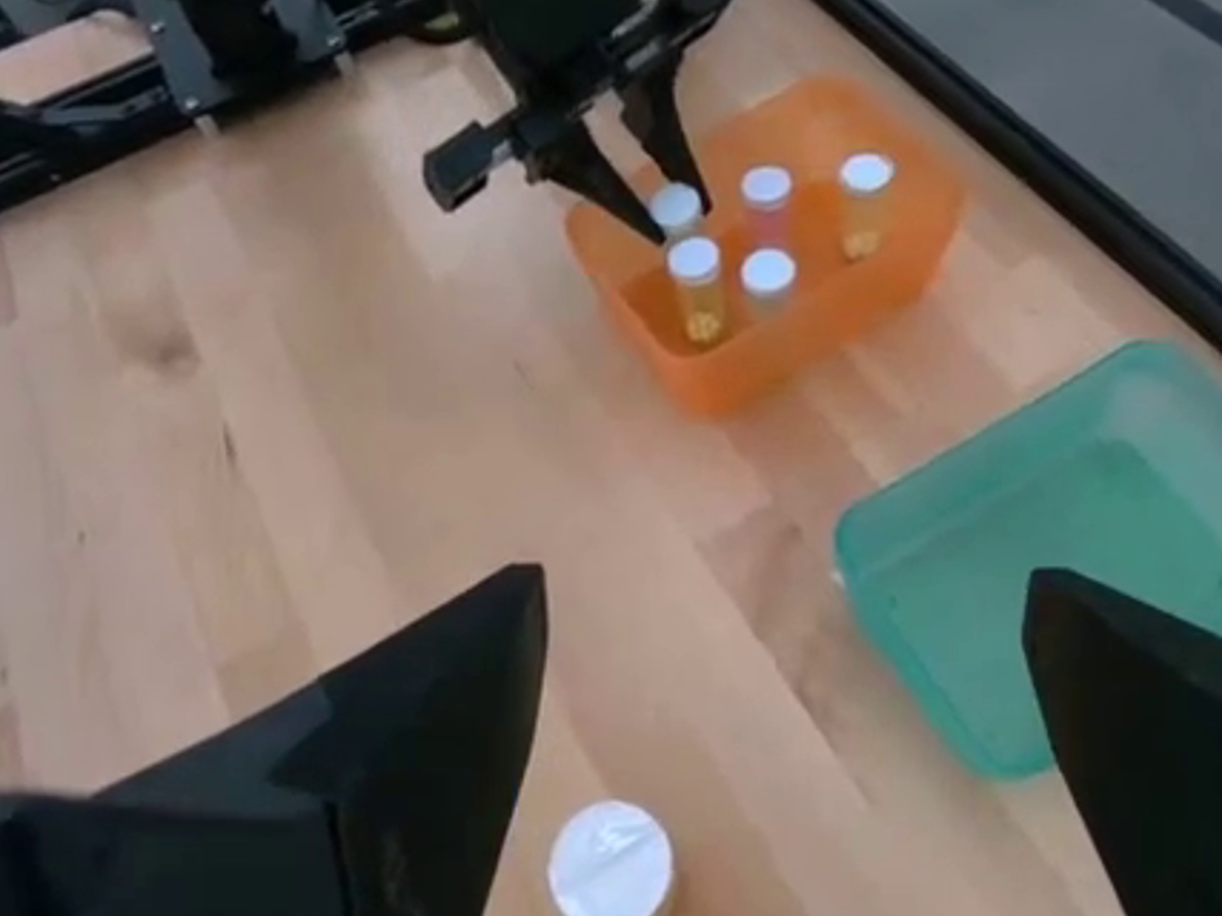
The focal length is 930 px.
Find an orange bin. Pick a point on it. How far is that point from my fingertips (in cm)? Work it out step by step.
Where the fingertips would meet: at (794, 619), depth ≈ 10.9 cm
Orange bin: at (805, 130), depth ≈ 54.7 cm
Ahead = object depth − fingertip depth = 54.7 − 10.9 = 43.8 cm
Right of the fingertips ≈ 4.9 cm
Down from the fingertips ≈ -21.3 cm
Straight-line distance = √(ahead² + right² + down²) = √(43.8² + 4.9² + (-21.3)²) = 49.0 cm
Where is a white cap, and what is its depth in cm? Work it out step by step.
Location: (613, 854)
Opposite edges: (548, 870), (673, 870)
Apparent size = 673 − 548 = 125 px
True size ≈ 4.6 cm
Distance = focal length × true size ÷ apparent size = 930 × 4.6 ÷ 125 = 34.2 cm
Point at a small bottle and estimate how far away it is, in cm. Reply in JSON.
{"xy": [691, 253], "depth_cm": 48.8}
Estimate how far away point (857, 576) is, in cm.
42.0
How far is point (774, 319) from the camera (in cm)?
46.4
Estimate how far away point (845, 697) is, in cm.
42.7
